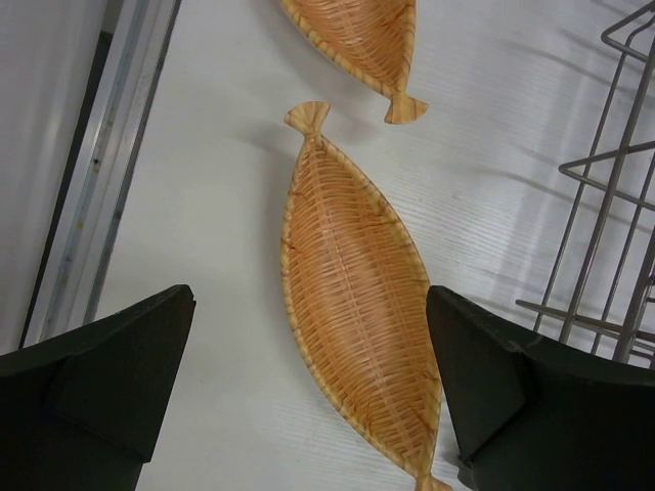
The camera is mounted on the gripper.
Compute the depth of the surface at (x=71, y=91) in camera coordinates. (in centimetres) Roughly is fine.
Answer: About 33cm from the camera.
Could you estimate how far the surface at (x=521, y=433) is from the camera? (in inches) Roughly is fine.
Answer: Depth: 3in.
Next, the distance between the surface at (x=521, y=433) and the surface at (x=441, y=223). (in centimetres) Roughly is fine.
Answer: roughly 26cm
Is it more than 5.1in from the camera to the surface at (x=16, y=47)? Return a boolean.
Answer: true
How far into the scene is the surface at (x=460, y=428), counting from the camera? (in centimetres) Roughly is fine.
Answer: Around 12cm.
